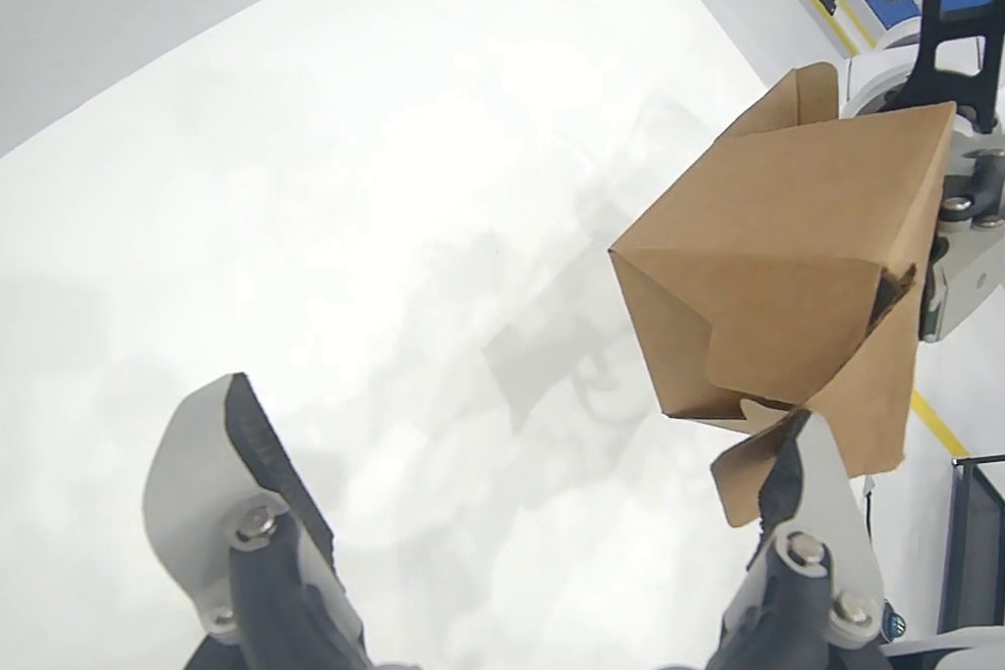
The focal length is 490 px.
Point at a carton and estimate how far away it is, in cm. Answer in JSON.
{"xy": [775, 273], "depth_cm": 12.4}
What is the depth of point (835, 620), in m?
0.08
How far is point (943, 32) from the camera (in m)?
0.19
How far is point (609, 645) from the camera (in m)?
0.28
